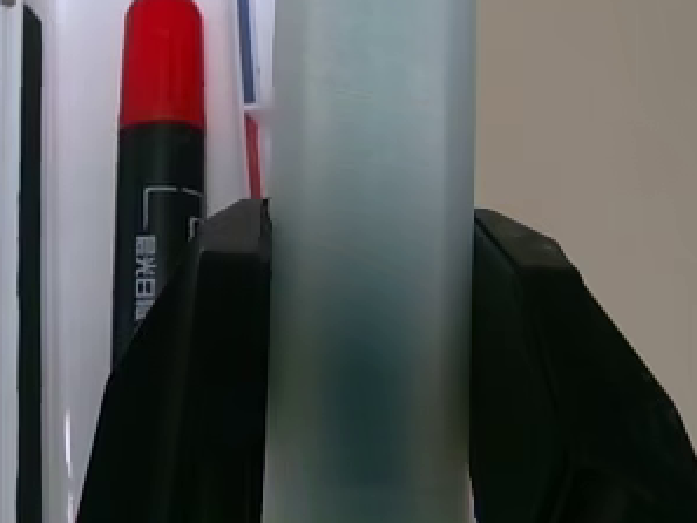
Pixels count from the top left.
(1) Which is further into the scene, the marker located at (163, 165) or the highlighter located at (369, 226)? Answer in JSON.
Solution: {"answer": "marker"}
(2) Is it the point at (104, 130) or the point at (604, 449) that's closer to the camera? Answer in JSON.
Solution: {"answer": "point at (604, 449)"}
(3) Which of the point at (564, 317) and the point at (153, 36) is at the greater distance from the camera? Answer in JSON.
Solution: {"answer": "point at (153, 36)"}
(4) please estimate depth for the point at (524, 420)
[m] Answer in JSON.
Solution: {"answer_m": 0.091}
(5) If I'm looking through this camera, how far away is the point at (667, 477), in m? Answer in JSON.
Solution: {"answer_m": 0.079}
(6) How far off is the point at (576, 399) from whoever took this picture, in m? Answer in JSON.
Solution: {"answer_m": 0.085}
